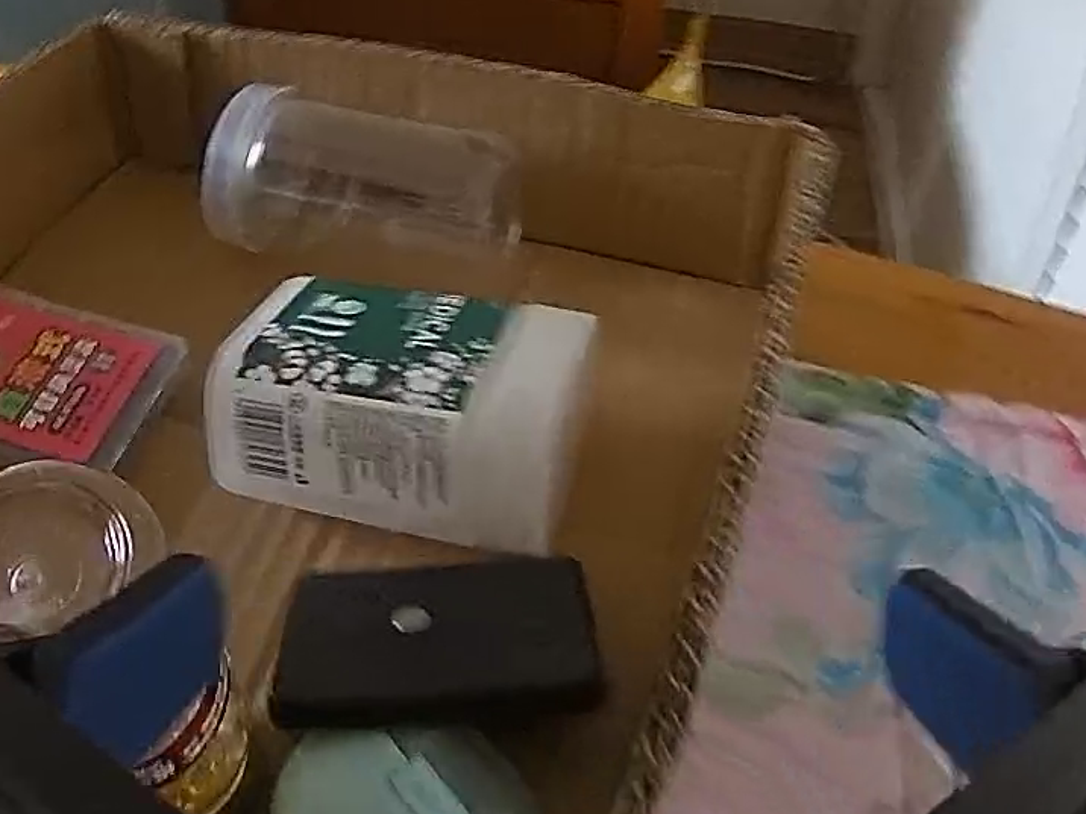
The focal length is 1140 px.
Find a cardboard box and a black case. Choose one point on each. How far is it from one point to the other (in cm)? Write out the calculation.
Cardboard box: at (674, 223), depth ≈ 34.9 cm
Black case: at (472, 640), depth ≈ 22.4 cm
Gap across the image ≈ 10.9 cm
Depth gap = 34.9 − 22.4 = 12.5 cm
Straight-line distance = √(gap across the image² + depth gap²) = √(10.9² + 12.5²) = 16.6 cm
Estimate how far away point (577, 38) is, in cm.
114.6
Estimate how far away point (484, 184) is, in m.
0.316
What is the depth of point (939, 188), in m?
1.178
